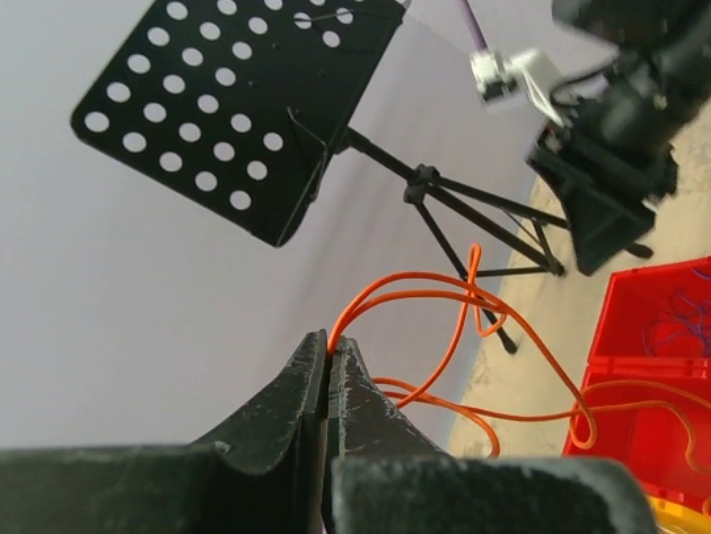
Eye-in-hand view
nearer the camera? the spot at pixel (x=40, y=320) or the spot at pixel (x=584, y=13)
spot at pixel (x=584, y=13)
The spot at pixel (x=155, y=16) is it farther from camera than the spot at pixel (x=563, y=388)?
No
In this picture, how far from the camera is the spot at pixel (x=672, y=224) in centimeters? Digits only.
67
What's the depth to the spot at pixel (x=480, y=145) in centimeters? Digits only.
105
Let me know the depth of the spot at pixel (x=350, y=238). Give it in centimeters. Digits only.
92
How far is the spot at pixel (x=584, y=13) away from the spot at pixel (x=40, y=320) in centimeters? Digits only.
77
